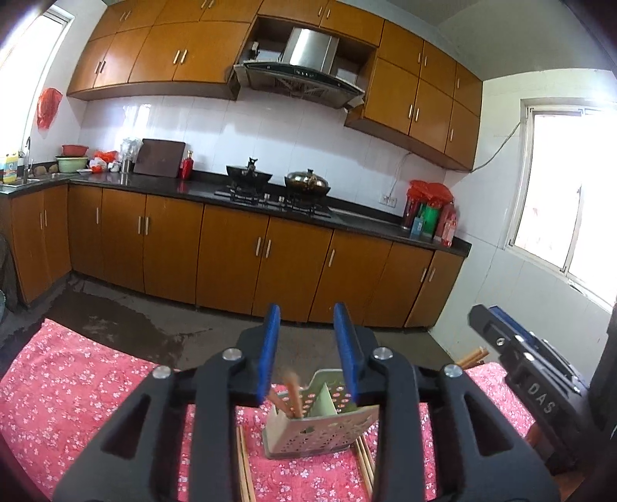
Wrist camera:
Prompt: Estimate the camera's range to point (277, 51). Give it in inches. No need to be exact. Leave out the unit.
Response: 55

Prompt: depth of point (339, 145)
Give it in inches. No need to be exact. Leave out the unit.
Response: 70

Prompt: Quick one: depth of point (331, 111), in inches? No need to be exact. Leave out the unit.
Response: 66

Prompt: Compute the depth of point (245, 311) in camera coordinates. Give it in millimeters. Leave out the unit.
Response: 1483

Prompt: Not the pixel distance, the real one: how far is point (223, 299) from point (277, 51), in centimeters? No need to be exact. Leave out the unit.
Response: 196

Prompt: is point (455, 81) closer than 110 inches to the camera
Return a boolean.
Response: True

